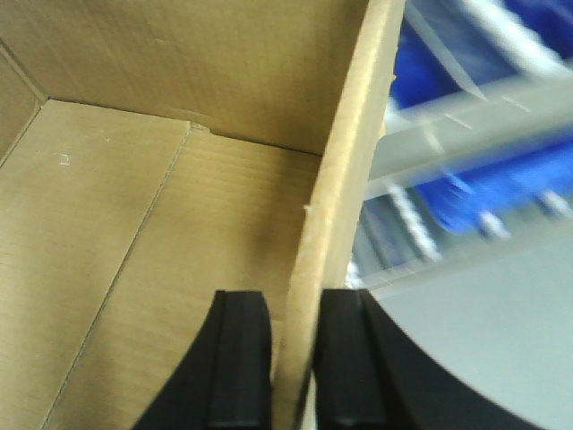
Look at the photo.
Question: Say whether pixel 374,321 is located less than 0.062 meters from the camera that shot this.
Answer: no

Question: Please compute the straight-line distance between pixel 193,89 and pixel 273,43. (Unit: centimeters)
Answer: ~8.8 centimeters

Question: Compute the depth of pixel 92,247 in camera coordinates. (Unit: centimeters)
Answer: It's about 32.7 centimeters away.

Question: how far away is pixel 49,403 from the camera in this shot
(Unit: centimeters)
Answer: About 27.5 centimeters from the camera.

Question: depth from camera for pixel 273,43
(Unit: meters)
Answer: I'd say 0.252 meters.

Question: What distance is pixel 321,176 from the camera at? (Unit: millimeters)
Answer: Maybe 116 millimeters.

